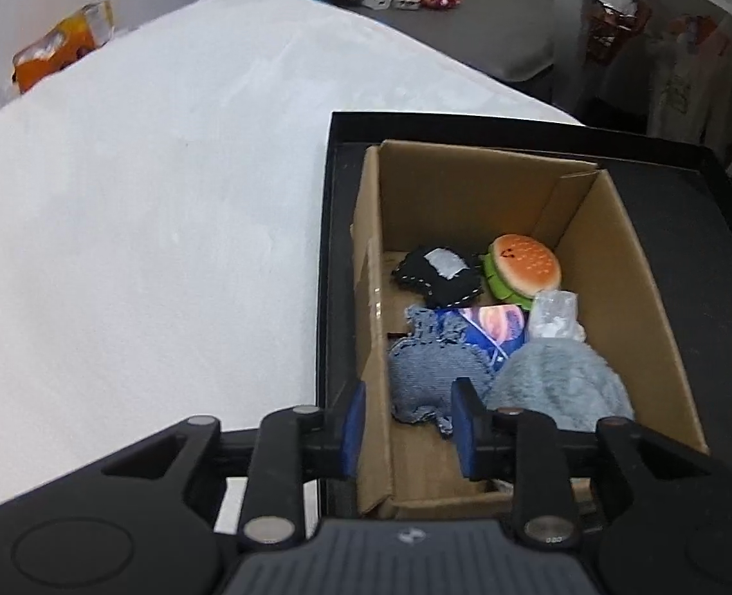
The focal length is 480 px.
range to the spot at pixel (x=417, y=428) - 26.9cm
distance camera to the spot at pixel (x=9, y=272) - 32.9cm
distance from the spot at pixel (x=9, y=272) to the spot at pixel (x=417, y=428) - 35.6cm
